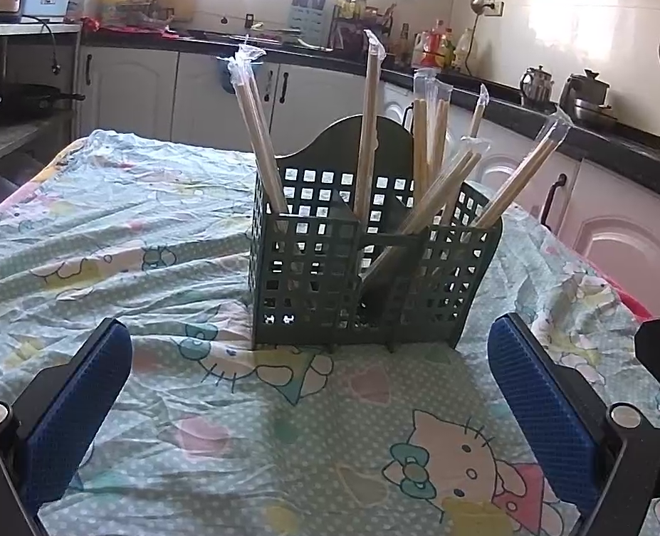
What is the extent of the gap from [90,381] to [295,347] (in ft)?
0.782

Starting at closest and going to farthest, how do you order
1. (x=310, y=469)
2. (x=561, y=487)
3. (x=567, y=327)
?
(x=561, y=487), (x=310, y=469), (x=567, y=327)

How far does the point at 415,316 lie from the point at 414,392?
6.4cm

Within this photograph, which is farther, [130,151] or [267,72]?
[267,72]

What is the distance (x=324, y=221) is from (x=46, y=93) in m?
1.572

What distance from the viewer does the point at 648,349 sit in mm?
128

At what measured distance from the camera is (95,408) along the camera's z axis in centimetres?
8.7

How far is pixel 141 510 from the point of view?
178 mm

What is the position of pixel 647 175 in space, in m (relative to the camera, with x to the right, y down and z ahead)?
(0.483, -0.118, 0.526)

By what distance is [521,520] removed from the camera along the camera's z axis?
0.676ft

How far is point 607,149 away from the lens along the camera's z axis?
604 millimetres

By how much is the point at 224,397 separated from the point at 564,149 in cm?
75.5

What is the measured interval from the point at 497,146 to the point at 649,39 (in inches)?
27.83

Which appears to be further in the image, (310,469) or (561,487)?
(310,469)

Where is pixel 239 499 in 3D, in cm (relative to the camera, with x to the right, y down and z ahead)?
(-4.4, 12.0, 19.9)

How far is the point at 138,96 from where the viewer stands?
1.545m

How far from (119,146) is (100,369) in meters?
0.656

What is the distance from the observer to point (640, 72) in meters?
1.003

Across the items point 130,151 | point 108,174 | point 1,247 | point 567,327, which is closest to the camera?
point 1,247

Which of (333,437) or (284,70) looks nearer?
(333,437)

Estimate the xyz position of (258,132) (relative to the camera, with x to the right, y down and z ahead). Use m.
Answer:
(-0.041, -0.078, 0.244)

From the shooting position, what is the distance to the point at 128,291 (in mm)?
332

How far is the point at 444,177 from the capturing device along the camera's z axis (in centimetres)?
24.8
